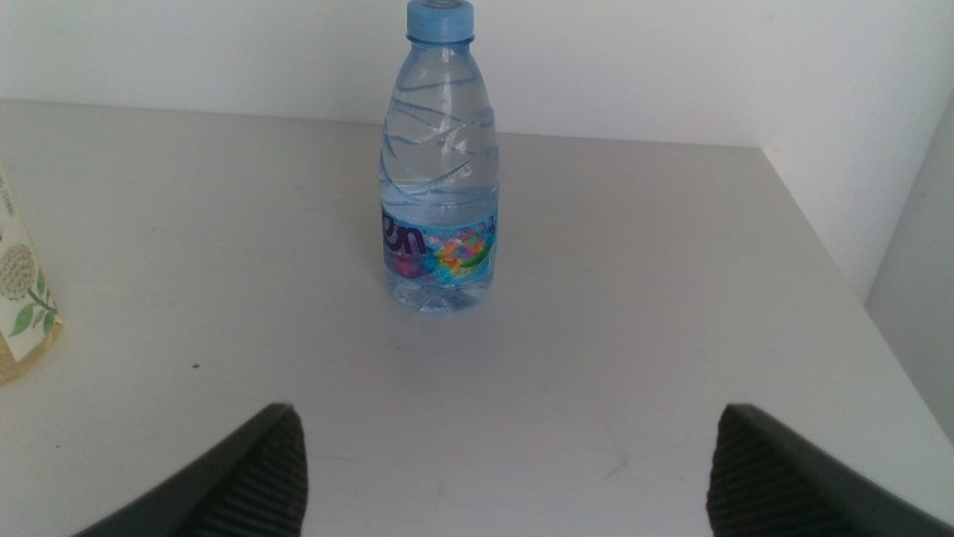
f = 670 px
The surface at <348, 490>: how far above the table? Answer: approx. 0.0 inches
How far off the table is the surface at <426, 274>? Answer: approx. 1.2 inches
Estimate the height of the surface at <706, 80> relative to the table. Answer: approx. 2.6 inches
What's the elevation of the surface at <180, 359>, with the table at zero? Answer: approx. 0.0 inches
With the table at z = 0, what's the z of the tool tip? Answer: approx. 5.4 inches
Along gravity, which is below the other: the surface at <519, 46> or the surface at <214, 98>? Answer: the surface at <214, 98>
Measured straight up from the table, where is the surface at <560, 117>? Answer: approx. 1.0 inches
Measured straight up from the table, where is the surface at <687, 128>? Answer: approx. 0.8 inches
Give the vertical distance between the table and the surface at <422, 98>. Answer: approx. 4.9 inches
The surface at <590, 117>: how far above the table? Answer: approx. 1.0 inches
